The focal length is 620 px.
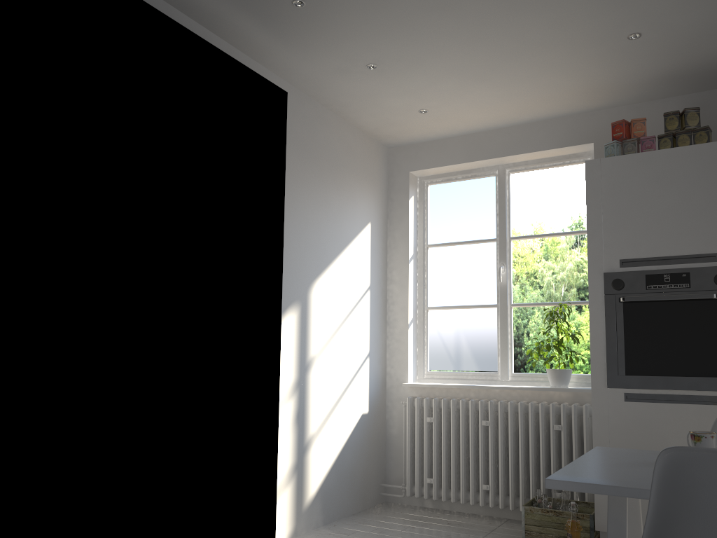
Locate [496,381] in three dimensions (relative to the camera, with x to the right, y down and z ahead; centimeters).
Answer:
(94, 60, 423)

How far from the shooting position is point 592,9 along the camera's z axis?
9.23 feet

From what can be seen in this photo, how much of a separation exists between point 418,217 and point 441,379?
3.98ft

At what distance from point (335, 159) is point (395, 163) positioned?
75cm

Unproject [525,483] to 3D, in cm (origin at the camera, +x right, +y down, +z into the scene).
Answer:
(102, 116, 380)

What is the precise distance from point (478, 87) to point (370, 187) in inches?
43.0

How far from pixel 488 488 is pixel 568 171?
959 cm

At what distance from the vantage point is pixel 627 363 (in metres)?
3.21

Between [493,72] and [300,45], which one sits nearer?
[300,45]

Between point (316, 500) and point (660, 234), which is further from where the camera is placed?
point (316, 500)

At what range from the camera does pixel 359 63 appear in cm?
335

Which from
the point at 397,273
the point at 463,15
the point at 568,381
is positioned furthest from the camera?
the point at 397,273

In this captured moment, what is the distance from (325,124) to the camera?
391cm

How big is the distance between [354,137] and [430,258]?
1.05 meters

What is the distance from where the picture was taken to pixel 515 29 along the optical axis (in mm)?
2991

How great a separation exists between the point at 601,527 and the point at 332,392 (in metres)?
1.66

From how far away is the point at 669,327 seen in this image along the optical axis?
3.14 m

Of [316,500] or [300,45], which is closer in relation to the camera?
[300,45]

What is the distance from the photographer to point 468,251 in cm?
446

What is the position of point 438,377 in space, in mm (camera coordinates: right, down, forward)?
(575, 607, 4453)

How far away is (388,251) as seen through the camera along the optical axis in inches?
180

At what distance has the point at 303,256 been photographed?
3645mm

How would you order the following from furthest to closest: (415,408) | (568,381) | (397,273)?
(397,273) > (415,408) > (568,381)
